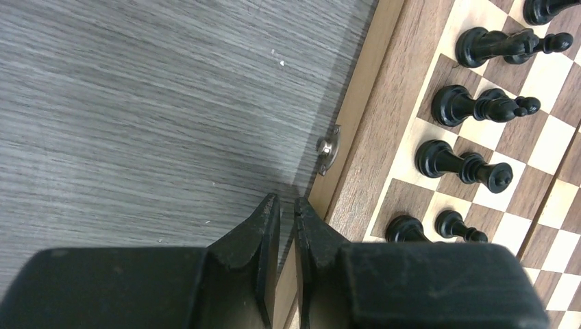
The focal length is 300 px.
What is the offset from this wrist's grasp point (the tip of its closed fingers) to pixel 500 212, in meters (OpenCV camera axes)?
(0.128, 0.009, 0.025)

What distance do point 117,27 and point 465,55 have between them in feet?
0.481

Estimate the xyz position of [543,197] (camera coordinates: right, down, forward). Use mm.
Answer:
(160, 20, 185)

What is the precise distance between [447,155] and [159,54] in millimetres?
132

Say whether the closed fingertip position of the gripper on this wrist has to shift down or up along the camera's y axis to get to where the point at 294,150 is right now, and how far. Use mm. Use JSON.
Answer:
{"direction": "up", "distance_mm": 26}

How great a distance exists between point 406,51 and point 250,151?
8.3 centimetres

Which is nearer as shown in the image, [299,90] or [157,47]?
[157,47]

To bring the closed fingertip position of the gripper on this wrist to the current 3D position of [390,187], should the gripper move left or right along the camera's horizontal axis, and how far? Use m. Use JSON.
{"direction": "right", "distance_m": 0.051}

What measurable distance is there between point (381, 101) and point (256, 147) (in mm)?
61

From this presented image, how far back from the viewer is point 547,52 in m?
0.133

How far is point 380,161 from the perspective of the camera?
138 millimetres

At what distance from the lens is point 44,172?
0.378 ft

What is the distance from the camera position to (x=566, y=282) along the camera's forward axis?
0.220m

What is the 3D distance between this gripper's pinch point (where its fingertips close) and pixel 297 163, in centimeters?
2.0

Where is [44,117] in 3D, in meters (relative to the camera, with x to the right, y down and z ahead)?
(-0.093, -0.019, 0.111)

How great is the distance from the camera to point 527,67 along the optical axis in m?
0.153

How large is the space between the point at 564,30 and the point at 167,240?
0.756 ft

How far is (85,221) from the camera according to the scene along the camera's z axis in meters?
0.124

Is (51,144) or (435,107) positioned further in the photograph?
(435,107)

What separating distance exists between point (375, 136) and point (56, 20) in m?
0.132

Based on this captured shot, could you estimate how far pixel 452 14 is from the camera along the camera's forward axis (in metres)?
0.131

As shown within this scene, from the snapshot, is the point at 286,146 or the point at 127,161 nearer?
the point at 127,161

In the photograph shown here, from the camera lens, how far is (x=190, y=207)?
13.8 centimetres

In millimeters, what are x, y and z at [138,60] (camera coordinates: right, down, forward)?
(-60, -42, 117)

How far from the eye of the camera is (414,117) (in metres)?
0.138
